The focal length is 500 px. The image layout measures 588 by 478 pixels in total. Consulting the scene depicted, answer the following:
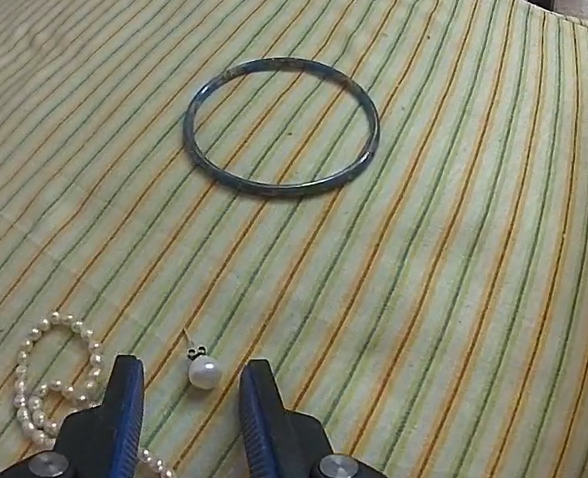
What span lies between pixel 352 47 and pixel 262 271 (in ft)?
0.366

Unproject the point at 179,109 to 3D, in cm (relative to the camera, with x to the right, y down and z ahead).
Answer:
(-4.2, -4.9, 18.0)

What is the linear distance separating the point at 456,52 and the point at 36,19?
0.212 m

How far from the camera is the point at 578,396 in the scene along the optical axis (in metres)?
0.122

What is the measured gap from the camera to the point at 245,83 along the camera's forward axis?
0.618ft

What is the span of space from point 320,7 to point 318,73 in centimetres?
4.9

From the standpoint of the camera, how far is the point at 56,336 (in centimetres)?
13.1

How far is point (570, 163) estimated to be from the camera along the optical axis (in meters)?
0.166

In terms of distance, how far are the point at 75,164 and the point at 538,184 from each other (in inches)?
6.53

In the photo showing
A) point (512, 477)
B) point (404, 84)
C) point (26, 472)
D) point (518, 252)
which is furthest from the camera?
point (404, 84)

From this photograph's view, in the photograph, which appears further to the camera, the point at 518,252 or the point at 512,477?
the point at 518,252

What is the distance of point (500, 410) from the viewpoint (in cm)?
12.1

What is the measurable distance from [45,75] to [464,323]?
19.7 cm

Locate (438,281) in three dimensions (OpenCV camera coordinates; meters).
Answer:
(0.043, 0.012, 0.142)

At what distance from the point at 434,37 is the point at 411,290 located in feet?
0.409

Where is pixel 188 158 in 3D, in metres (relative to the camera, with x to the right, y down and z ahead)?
(-0.035, -0.027, 0.167)

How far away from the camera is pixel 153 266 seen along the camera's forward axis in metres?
0.144

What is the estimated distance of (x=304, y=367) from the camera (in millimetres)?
129

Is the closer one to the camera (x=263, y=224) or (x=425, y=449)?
(x=425, y=449)

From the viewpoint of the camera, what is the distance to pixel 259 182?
16.1 cm

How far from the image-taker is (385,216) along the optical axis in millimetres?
153

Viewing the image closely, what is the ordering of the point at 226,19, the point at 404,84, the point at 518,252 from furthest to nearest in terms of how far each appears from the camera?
1. the point at 226,19
2. the point at 404,84
3. the point at 518,252
